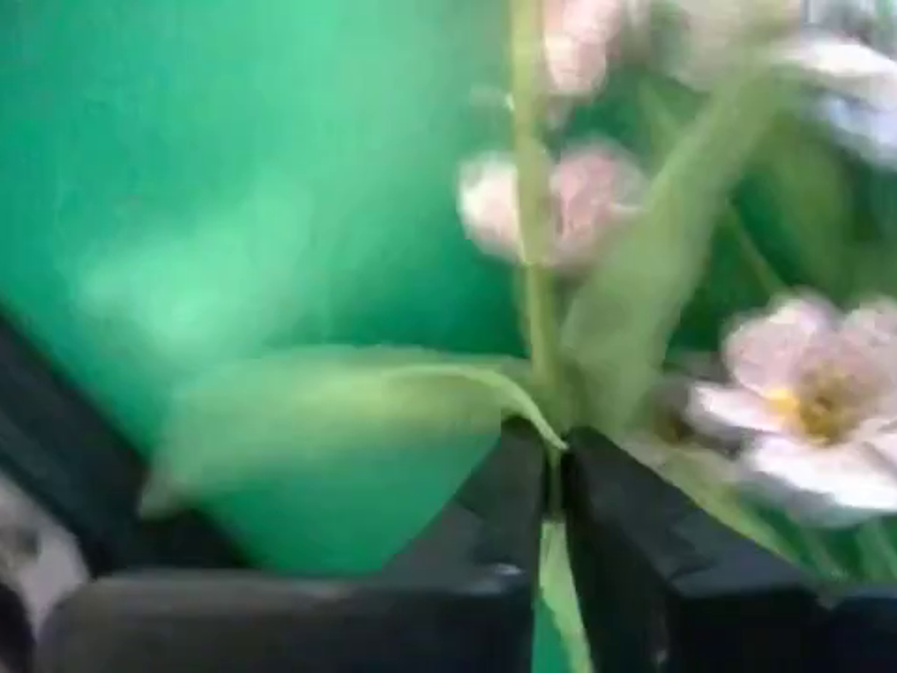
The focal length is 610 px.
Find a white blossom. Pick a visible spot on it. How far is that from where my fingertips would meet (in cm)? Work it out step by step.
Where the fingertips would meet: at (532, 448), depth ≈ 11.0 cm
White blossom: at (838, 389), depth ≈ 10.8 cm
Ahead = object depth - fingertip depth = 10.8 - 11.0 = -0.2 cm
Right of the fingertips ≈ 5.5 cm
Down from the fingertips ≈ -1.1 cm
Total distance = √(ahead² + right² + down²) = √((-0.2)² + 5.5² + (-1.1)²) = 5.6 cm
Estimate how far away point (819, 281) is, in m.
0.113
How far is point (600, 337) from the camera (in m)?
0.118
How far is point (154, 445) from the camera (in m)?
0.143
